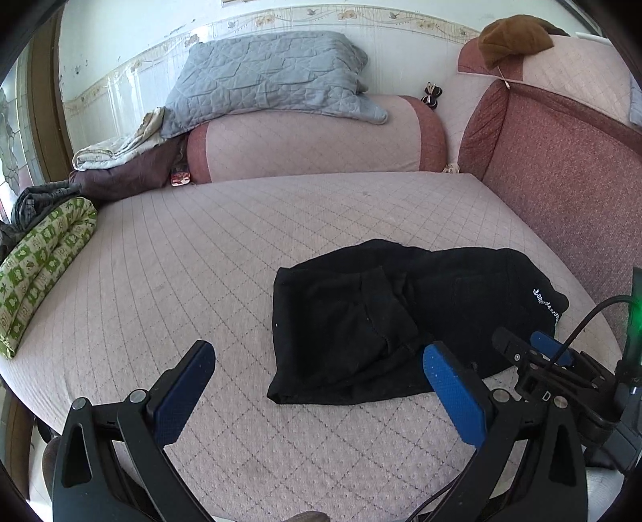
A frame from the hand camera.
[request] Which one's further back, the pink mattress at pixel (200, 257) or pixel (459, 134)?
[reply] Pixel (459, 134).
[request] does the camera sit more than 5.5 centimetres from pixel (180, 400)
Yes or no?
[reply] Yes.
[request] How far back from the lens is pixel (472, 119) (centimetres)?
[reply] 52.6 centimetres.
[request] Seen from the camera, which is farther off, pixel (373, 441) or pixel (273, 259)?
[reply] Pixel (273, 259).
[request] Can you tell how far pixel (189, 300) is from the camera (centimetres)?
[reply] 29.7 centimetres.
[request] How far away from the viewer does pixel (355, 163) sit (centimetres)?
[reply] 63.4 centimetres.
